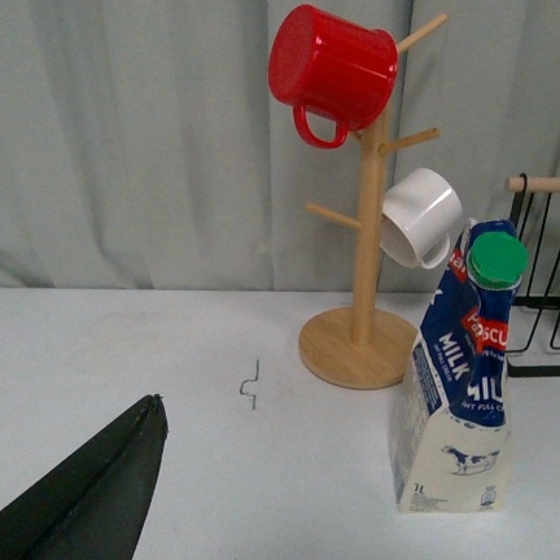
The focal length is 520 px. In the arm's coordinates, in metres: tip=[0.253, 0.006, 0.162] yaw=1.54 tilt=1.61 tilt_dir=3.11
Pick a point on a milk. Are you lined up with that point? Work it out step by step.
Milk: pixel (463, 389)
Spot straight below the gripper: below the image
Gap right in the image: about 0.083 m
Gap up in the image: about 0.165 m
Image right, in the arm's axes = (cos(yaw), sin(yaw)) = (cos(1.54), sin(1.54)) = (0.031, 1.000)
Image up, in the arm's axes = (-sin(yaw), cos(yaw)) = (-1.000, 0.031)
Move = gap right * image right + gap up * image up = 0.083 * (0.031, 1.000) + 0.165 * (-1.000, 0.031) = (-0.162, 0.088) m
Goal = tip + move = (0.253, 0.006) + (-0.162, 0.088) = (0.091, 0.094) m
Length of the move = sqrt((-0.162)^2 + 0.088^2) = 0.184 m
Lined up (within 0.02 m)? 0.184 >= 0.02, so no
